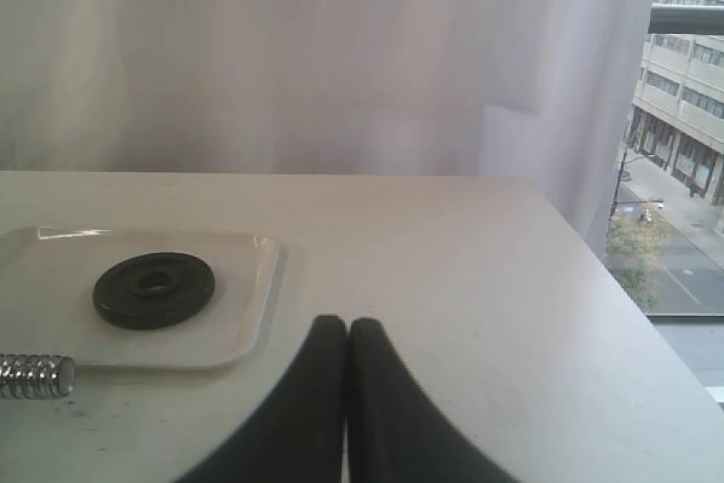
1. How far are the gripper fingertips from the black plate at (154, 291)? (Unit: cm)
~39.5 centimetres
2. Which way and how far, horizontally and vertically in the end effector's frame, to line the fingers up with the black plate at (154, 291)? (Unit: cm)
left 15.1 centimetres / down 16.7 centimetres
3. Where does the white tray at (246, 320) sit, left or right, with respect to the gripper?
left
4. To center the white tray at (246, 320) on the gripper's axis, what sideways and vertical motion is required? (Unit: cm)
left 7.6 centimetres / down 18.5 centimetres
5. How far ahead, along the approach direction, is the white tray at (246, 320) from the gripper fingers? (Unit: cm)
~30.9 centimetres
